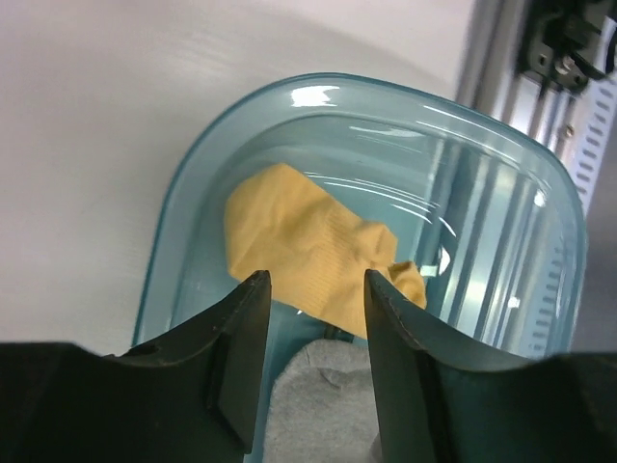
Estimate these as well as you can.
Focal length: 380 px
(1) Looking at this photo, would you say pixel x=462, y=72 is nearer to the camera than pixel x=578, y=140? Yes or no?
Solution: Yes
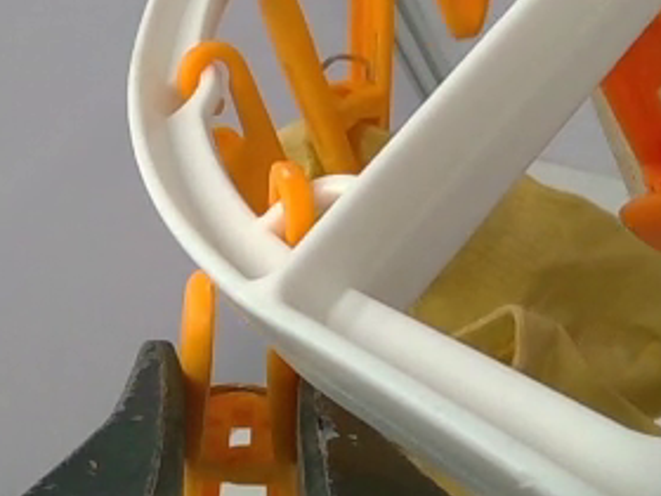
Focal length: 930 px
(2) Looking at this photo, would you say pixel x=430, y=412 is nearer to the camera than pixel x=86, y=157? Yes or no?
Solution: Yes
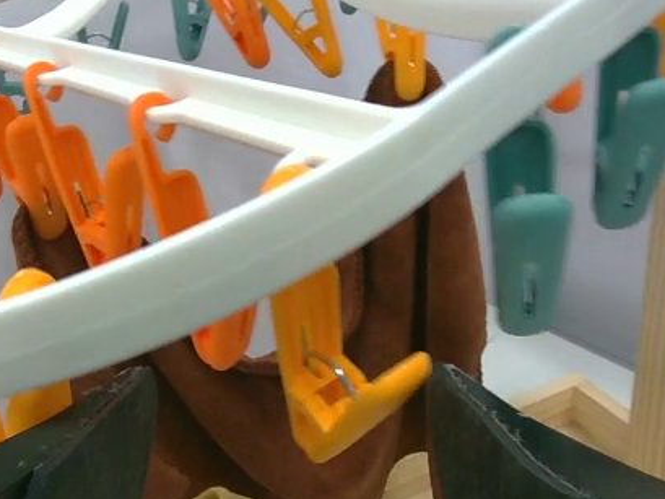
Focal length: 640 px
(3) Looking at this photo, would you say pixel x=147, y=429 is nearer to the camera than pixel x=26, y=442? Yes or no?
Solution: No
